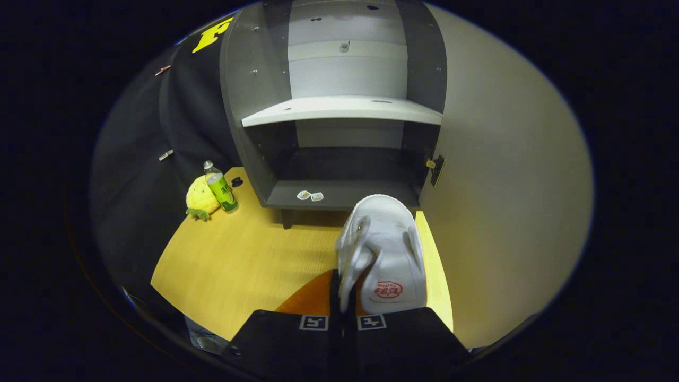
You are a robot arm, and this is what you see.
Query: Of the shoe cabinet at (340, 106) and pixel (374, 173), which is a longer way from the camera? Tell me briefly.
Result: Pixel (374, 173) lies farther out.
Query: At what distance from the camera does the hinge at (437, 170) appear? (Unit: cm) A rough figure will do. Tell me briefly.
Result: It's roughly 26 centimetres from the lens.
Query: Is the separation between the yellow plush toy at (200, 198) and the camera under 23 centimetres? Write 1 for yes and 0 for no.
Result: 0
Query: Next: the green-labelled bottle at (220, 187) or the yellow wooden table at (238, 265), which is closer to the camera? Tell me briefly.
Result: The yellow wooden table is nearer.
